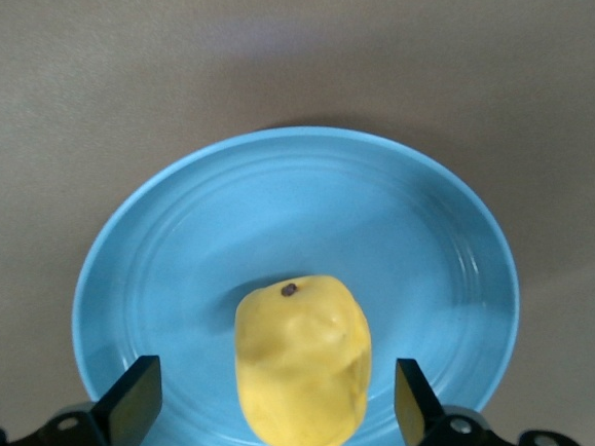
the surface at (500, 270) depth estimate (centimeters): 17.2
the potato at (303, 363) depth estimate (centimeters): 15.2
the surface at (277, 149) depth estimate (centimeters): 16.2
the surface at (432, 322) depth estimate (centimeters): 19.9
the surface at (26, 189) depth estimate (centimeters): 17.4
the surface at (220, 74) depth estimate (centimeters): 16.2
